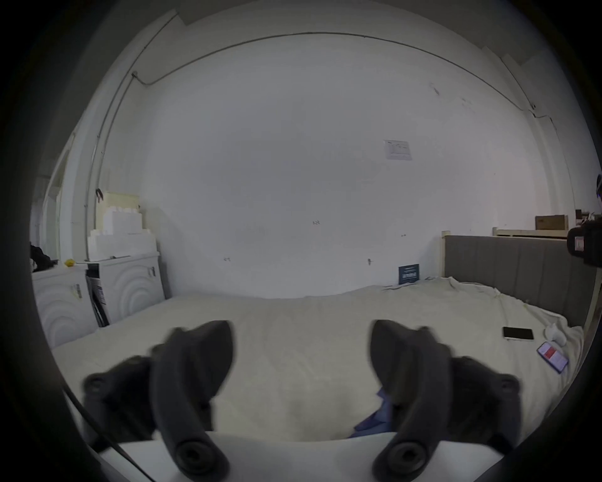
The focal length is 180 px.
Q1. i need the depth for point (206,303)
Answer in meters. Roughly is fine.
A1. 0.97

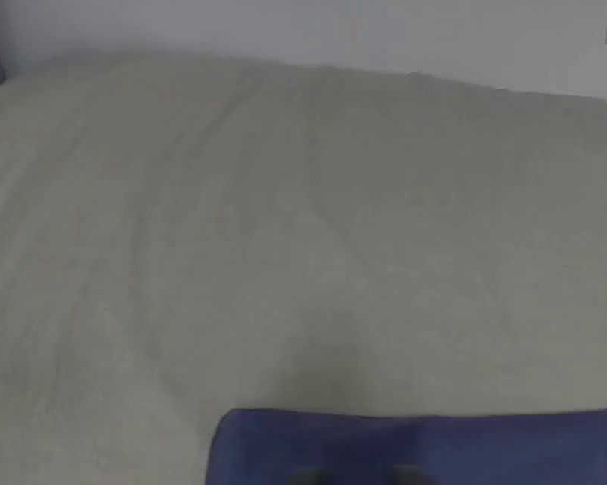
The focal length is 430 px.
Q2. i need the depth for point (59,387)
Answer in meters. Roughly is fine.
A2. 0.27

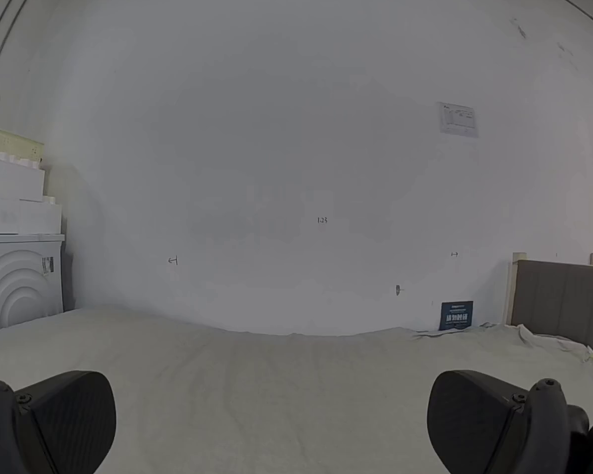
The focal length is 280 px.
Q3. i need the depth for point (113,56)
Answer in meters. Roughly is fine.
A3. 1.17

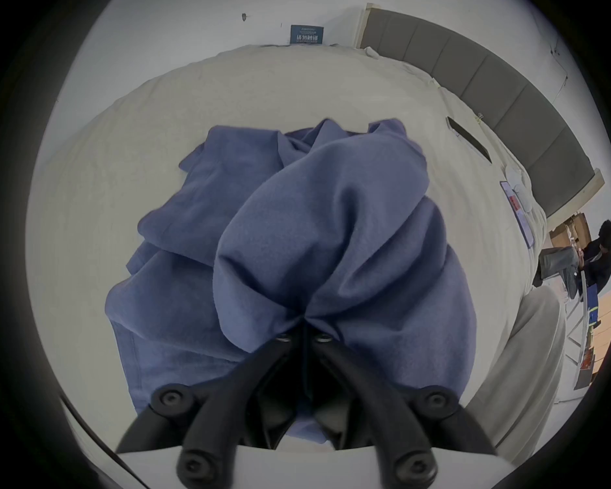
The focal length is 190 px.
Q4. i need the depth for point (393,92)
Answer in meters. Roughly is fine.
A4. 0.28

